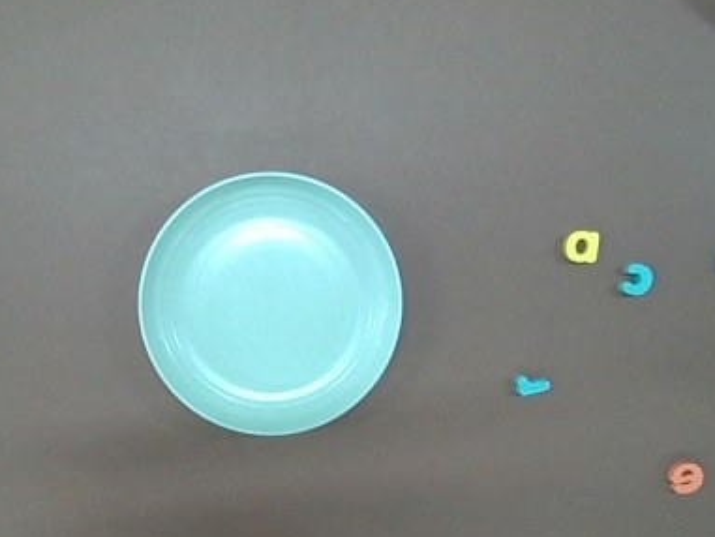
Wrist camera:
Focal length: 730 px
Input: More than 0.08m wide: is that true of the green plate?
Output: Yes
